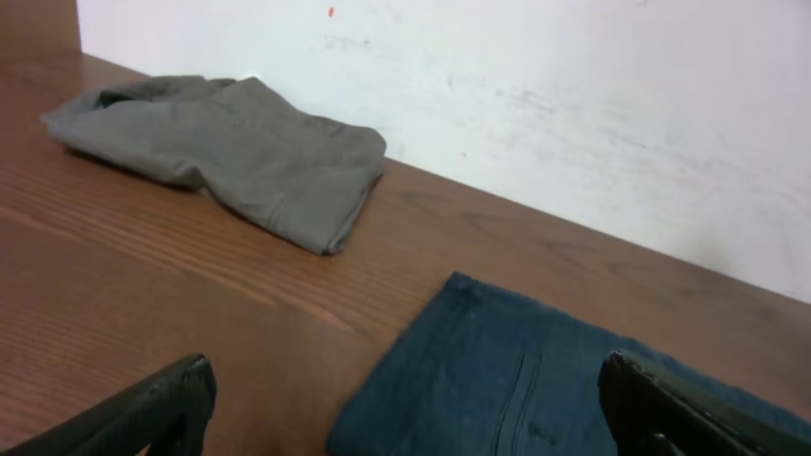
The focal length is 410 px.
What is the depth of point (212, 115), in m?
0.46
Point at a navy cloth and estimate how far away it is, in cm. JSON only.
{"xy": [545, 379], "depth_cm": 33.2}
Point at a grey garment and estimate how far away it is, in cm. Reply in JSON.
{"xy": [241, 151], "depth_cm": 42.8}
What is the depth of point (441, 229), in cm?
48.8
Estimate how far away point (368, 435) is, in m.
0.25
